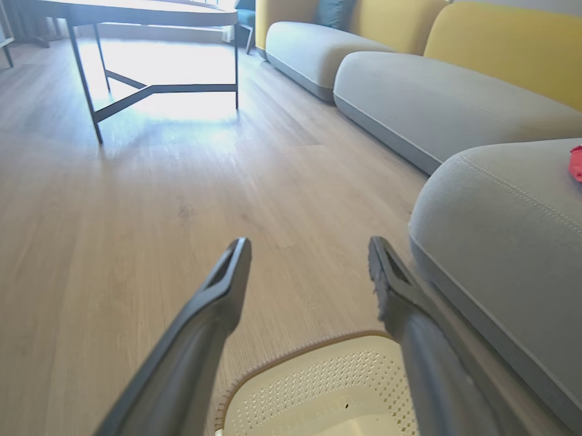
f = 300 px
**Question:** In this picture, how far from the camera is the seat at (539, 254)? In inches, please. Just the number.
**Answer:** 17.1

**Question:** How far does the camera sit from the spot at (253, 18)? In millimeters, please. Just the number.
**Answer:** 2678

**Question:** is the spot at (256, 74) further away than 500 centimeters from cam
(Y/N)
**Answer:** N

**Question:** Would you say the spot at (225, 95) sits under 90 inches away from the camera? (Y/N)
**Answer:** Y

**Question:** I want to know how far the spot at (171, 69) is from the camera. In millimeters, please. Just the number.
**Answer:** 1989

